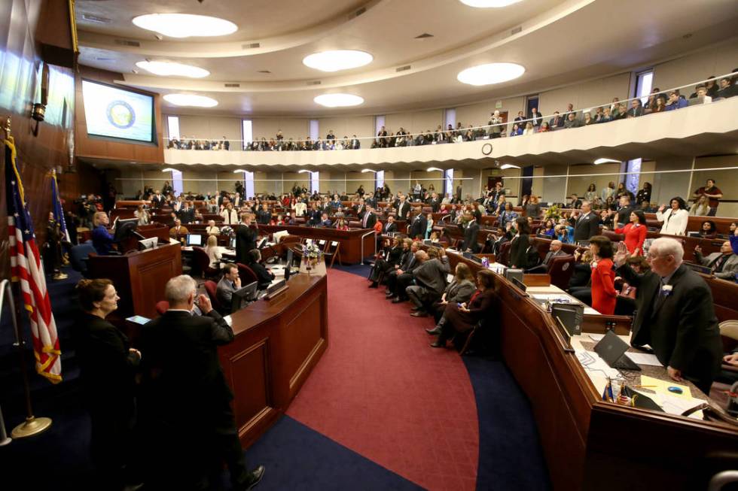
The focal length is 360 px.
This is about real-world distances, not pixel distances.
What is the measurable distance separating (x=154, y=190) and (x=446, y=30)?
59.6ft

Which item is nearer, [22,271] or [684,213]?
[22,271]

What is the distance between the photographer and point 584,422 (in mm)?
1980

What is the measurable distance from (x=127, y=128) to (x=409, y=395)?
1646 cm

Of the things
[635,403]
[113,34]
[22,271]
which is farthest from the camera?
[113,34]

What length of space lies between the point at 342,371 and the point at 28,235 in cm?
344

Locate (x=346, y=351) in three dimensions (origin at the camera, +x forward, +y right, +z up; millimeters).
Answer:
(5125, -325, -1502)

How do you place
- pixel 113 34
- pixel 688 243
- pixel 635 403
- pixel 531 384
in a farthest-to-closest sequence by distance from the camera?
pixel 113 34
pixel 688 243
pixel 531 384
pixel 635 403

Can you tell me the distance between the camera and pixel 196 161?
65.8 ft

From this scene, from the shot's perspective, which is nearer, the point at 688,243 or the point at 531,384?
the point at 531,384

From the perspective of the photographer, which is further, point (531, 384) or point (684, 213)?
point (684, 213)

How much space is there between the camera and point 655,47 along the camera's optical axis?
1149 centimetres

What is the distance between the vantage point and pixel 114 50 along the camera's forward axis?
43.2ft

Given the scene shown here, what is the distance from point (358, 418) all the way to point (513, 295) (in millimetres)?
2334

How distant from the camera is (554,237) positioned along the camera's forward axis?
8.23 m

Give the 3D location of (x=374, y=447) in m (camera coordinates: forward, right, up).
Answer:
(3.20, 0.05, -1.78)

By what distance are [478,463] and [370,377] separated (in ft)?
5.58

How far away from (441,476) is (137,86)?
20376 mm

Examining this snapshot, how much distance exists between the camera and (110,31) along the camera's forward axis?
1259 centimetres

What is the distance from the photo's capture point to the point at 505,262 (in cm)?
741

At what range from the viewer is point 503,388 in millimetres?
4219

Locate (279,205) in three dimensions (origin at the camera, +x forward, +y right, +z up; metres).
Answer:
(19.20, -4.77, 2.12)

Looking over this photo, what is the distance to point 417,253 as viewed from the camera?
699 centimetres
